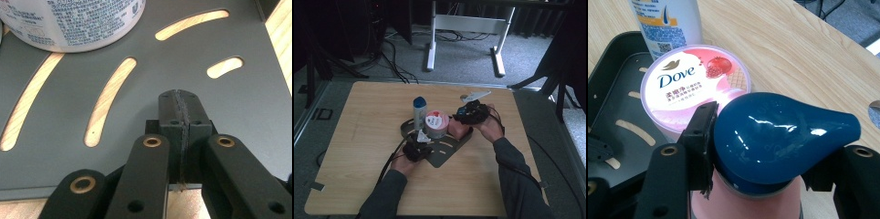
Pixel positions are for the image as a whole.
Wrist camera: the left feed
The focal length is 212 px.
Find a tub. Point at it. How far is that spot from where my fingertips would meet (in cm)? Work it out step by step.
Where the fingertips would meet: at (175, 114), depth ≈ 11.2 cm
Tub: at (61, 14), depth ≈ 9.7 cm
Ahead = object depth − fingertip depth = 9.7 − 11.2 = -1.5 cm
Right of the fingertips ≈ -5.4 cm
Down from the fingertips ≈ -4.7 cm
Total distance = √(ahead² + right² + down²) = √((-1.5)² + (-5.4)² + (-4.7)²) = 7.3 cm
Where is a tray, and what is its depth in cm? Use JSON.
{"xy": [253, 106], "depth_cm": 11.6}
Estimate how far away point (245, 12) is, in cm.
14.6
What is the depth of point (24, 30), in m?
0.109
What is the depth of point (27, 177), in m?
0.095
